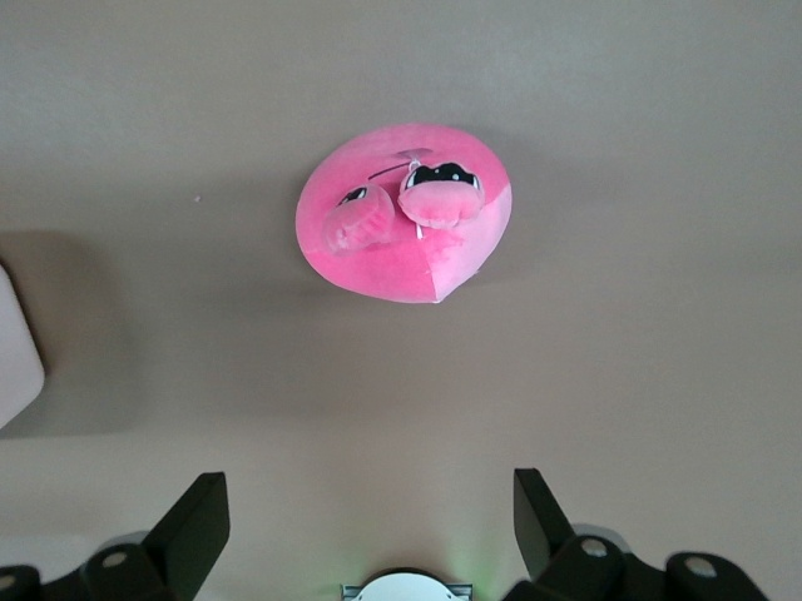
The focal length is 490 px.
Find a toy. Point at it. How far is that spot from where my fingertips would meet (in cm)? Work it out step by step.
Where the fingertips would meet: pixel (372, 478), depth ~ 16.4 cm
Toy: pixel (402, 213), depth ~ 33.9 cm
Ahead = object depth - fingertip depth = 33.9 - 16.4 = 17.5 cm
Right of the fingertips ~ 1.0 cm
Down from the fingertips ~ -12.2 cm
Straight-line distance = sqrt(ahead**2 + right**2 + down**2) = sqrt(17.5**2 + 1.0**2 + (-12.2)**2) = 21.4 cm
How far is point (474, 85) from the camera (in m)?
0.448
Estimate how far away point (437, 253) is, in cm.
35.9
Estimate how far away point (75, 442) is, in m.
0.609
